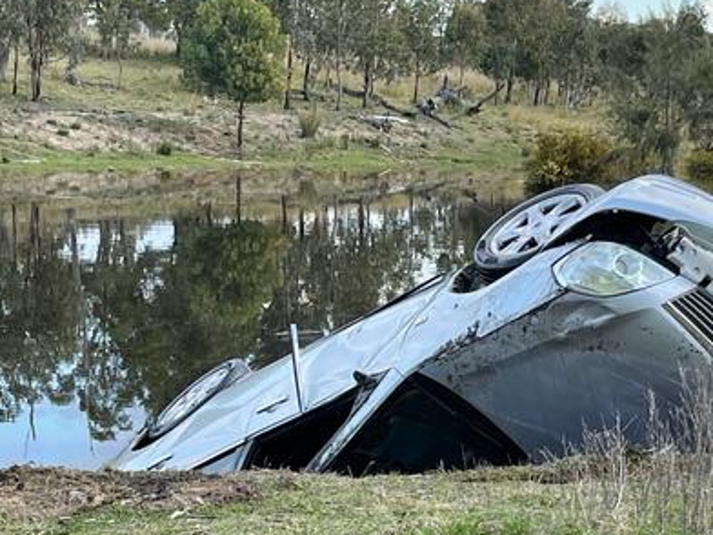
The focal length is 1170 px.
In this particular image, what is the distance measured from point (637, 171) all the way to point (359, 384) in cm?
3441

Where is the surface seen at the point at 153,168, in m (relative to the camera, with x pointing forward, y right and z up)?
(39.73, -6.87, 3.36)

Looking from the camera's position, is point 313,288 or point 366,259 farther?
point 366,259

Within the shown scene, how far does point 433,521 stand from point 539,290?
172 centimetres

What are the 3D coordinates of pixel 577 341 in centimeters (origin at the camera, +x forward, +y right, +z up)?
(563, 107, -36)

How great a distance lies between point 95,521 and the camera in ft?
15.7

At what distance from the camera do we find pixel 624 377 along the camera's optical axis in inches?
223

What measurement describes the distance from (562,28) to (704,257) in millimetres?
63543

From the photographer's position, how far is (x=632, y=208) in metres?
6.07

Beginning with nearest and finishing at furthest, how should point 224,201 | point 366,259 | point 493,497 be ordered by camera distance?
point 493,497
point 366,259
point 224,201

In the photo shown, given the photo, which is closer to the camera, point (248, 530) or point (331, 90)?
point (248, 530)

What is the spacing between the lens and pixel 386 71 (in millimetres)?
63679

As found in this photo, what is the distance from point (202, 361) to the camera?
12.2m

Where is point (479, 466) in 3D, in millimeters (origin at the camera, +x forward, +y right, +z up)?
(6173, 650, -1055)

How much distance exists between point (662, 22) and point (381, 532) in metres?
41.5

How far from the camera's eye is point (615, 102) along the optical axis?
41.6 meters

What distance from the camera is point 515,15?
6620 centimetres

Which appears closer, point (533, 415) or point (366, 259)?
point (533, 415)

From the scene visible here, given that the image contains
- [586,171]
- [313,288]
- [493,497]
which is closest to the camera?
[493,497]

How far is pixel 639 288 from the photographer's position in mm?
5621

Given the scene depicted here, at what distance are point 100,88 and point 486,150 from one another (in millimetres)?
18768

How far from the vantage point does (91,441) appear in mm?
9362

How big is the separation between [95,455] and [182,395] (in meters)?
0.81
